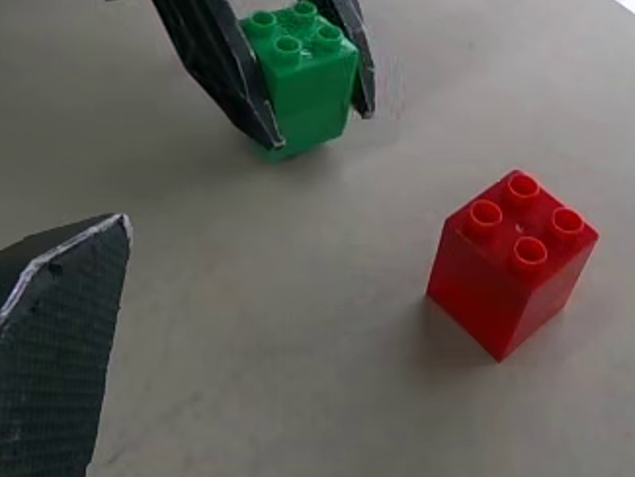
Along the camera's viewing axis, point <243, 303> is 22.5 centimetres out.
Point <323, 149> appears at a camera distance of 26.0 centimetres.
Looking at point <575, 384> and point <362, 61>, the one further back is point <362, 61>.
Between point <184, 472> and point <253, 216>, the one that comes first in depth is point <184, 472>.
